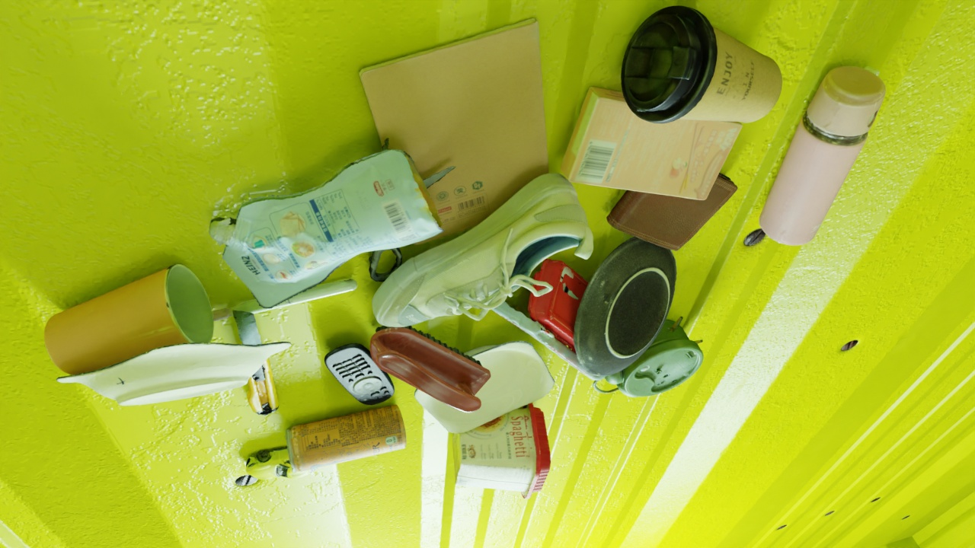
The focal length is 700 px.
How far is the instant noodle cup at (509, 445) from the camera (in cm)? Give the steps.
Opposite edges: (527, 406), (526, 498)
Real size ≈ 13.3 cm
Apparent size = sqrt((527 - 526)^2 + (498 - 406)^2) = 92 px
Distance = focal length * real size / apparent size = 700 * 13.3 / 92 = 101.2 cm
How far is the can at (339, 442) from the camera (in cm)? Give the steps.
Opposite edges: (288, 451), (404, 426)
Real size ≈ 15.1 cm
Apparent size = sqrt((404 - 288)^2 + (451 - 426)^2) = 119 px
Distance = focal length * real size / apparent size = 700 * 15.1 / 119 = 88.8 cm
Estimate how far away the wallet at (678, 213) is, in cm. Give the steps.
Opposite edges: (607, 216), (734, 192)
Real size ≈ 13.9 cm
Apparent size = sqrt((734 - 607)^2 + (216 - 192)^2) = 129 px
Distance = focal length * real size / apparent size = 700 * 13.9 / 129 = 75.4 cm
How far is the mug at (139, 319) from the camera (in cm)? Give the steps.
Opposite edges: (45, 342), (209, 299)
Real size ≈ 15.2 cm
Apparent size = sqrt((209 - 45)^2 + (342 - 299)^2) = 170 px
Distance = focal length * real size / apparent size = 700 * 15.2 / 170 = 62.6 cm
